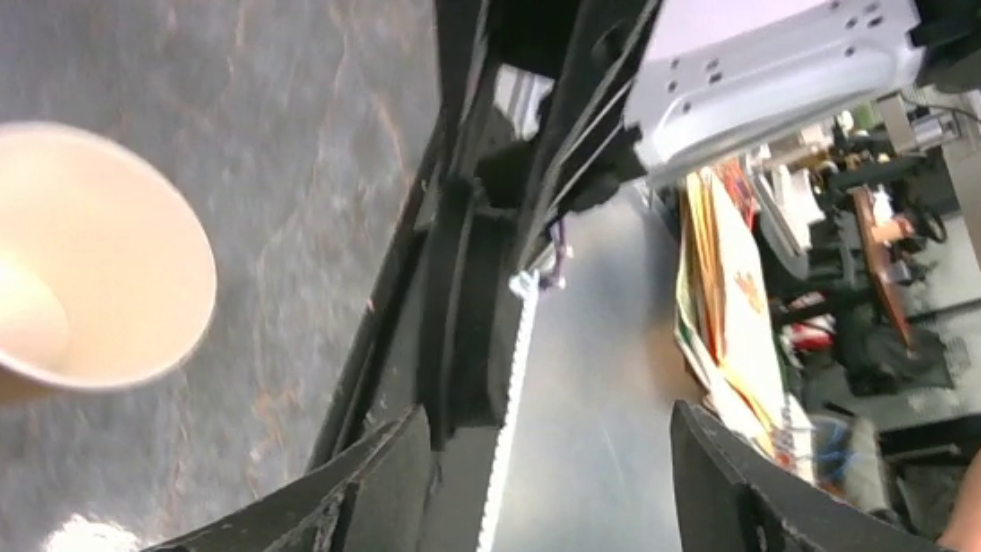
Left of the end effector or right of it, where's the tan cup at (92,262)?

left

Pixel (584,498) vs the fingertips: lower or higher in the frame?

lower

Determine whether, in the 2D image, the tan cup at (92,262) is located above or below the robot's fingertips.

above

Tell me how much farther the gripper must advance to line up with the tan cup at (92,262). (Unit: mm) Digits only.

119

